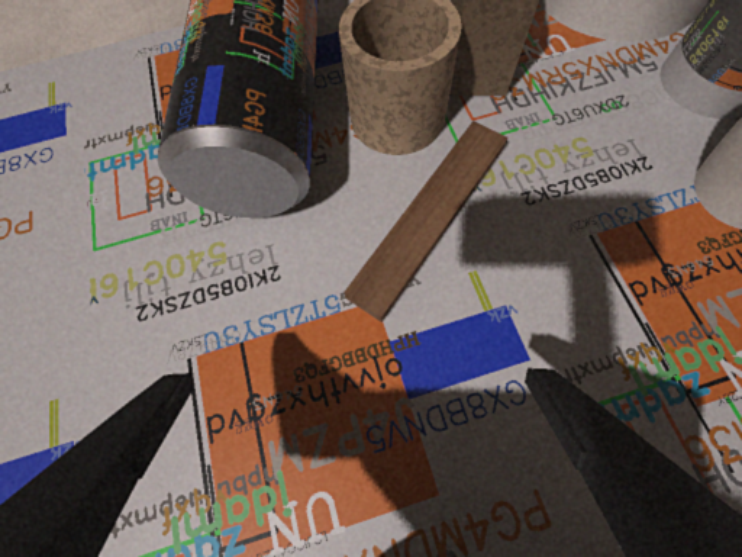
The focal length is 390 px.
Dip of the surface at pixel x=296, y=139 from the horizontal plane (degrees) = 67
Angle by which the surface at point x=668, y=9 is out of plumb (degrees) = 0
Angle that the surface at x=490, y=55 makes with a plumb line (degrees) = 0
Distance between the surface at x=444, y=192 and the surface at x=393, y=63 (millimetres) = 51
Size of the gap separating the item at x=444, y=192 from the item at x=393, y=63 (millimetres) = 11
